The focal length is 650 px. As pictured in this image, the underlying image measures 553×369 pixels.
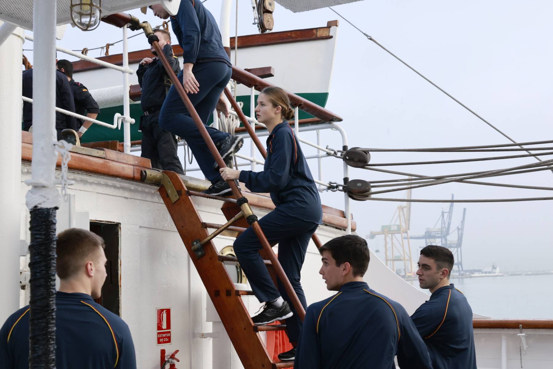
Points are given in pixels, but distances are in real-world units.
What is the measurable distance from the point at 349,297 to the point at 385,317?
17cm

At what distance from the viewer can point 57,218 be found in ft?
8.99

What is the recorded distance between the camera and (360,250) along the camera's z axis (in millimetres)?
2857

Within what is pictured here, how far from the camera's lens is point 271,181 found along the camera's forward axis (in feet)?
11.7

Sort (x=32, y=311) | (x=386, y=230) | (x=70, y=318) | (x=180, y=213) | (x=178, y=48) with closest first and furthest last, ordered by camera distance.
1. (x=32, y=311)
2. (x=70, y=318)
3. (x=180, y=213)
4. (x=178, y=48)
5. (x=386, y=230)

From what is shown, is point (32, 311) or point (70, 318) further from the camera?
point (70, 318)

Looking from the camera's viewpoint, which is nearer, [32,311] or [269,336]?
[32,311]

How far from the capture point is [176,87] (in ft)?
13.7

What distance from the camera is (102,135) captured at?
44.0ft

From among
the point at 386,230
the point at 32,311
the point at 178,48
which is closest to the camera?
the point at 32,311

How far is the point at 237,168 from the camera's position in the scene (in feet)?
22.2

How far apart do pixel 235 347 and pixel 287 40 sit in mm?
10275

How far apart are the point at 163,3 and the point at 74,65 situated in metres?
12.5

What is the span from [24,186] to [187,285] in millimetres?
1354

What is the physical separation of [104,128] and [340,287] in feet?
35.7

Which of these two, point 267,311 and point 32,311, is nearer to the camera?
point 32,311

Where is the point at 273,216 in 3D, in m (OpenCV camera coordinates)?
(-0.01, 0.18, 3.65)

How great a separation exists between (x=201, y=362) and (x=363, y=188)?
2920mm

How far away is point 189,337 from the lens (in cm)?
429

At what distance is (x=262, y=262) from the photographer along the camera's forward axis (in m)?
3.71

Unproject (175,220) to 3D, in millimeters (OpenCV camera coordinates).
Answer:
(-634, 225, 4074)

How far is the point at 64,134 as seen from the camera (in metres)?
3.82

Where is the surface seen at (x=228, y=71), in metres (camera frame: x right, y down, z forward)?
(-0.34, -0.80, 4.55)
